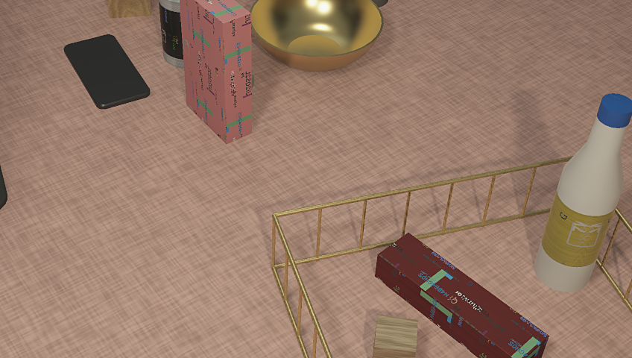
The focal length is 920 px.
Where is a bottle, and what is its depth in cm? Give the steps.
Location: (585, 201)
Opposite edges: (559, 182), (617, 201)
Apparent size = √((617 - 559)² + (201 - 182)²) = 61 px
Real size ≈ 5.7 cm
Depth = focal length × real size / apparent size = 920 × 5.7 / 61 = 86.0 cm
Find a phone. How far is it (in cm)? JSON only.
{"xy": [106, 71], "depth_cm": 121.5}
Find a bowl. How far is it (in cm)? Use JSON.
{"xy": [316, 31], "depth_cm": 130.9}
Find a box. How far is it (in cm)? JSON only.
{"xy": [218, 65], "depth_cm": 106.0}
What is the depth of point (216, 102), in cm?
110.5
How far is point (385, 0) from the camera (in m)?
1.37
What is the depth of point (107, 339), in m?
0.91
